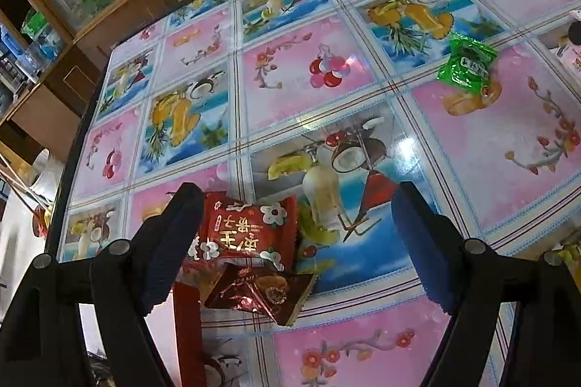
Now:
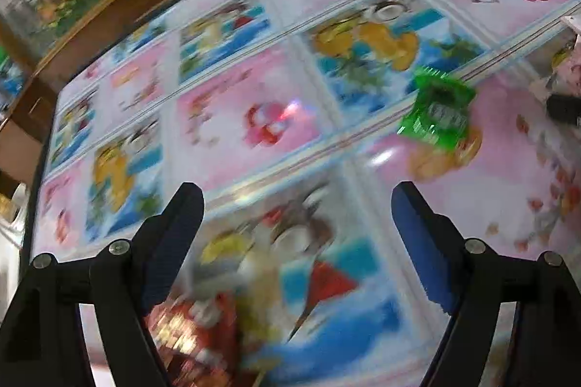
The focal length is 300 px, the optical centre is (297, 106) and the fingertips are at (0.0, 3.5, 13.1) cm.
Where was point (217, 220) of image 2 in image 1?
[284, 143]
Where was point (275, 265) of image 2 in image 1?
[335, 177]
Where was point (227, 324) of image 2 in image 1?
[290, 225]
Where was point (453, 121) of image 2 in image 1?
[479, 71]
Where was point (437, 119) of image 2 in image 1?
[467, 68]
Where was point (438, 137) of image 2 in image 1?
[468, 82]
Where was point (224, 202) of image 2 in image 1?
[290, 129]
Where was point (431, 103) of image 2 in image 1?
[462, 57]
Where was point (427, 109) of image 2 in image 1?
[459, 61]
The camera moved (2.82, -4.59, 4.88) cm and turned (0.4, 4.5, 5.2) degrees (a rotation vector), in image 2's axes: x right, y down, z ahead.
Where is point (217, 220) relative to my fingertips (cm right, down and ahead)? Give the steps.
Match in image 1: (284, 143)
Lens distortion: too large to triangulate
Depth ≈ 19.6 cm
Right of the camera ≈ -5.7 cm
Down from the camera ≈ 8.1 cm
From the fingertips = (right, down, depth) − fingertips = (-5.7, 8.1, 19.6) − (0.0, 3.5, 13.1) = (-5.7, 4.6, 6.5) cm
If I closed now, would that point be between the fingertips? no
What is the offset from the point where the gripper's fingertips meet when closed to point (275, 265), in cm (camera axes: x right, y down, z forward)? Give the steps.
Match in image 1: (335, 177)
Lens distortion: too large to triangulate
Depth ≈ 16.3 cm
Right of the camera ≈ -1.3 cm
Down from the camera ≈ 9.7 cm
From the fingertips = (right, down, depth) − fingertips = (-1.3, 9.7, 16.3) − (0.0, 3.5, 13.1) = (-1.3, 6.2, 3.2) cm
If I closed now, would that point be between the fingertips? no
